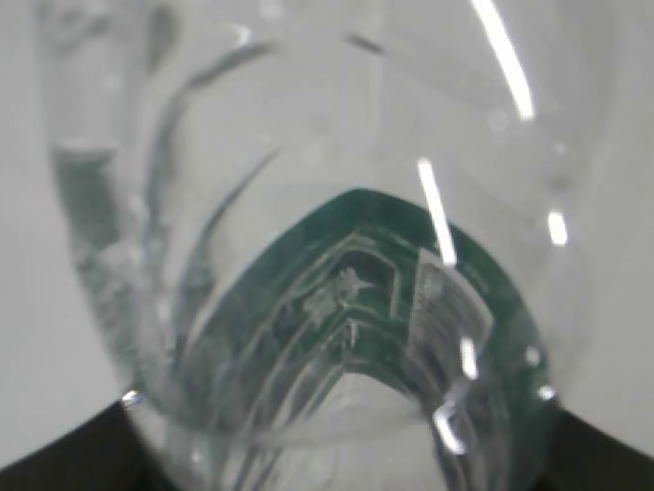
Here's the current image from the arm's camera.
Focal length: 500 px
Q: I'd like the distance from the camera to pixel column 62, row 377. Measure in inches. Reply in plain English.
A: Pixel column 62, row 377 appears at a camera distance of 15.5 inches.
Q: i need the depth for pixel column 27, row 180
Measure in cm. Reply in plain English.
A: The estimated depth of pixel column 27, row 180 from the camera is 35.9 centimetres.
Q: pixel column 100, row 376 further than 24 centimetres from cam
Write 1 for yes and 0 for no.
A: 1
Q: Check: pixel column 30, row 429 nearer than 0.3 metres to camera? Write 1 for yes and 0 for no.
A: 0
